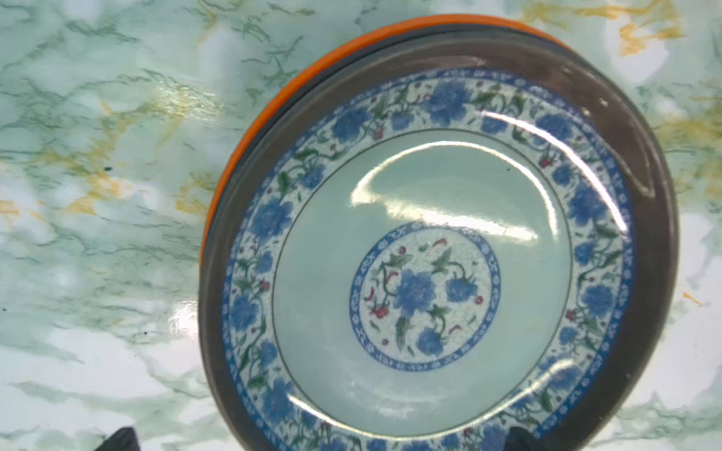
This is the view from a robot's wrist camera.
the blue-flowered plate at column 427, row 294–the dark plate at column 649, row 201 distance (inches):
2.8
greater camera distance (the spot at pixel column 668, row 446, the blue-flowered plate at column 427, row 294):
spot at pixel column 668, row 446
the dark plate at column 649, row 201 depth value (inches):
5.1
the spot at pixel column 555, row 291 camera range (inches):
5.5
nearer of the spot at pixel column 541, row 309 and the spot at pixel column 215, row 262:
spot at pixel column 215, row 262
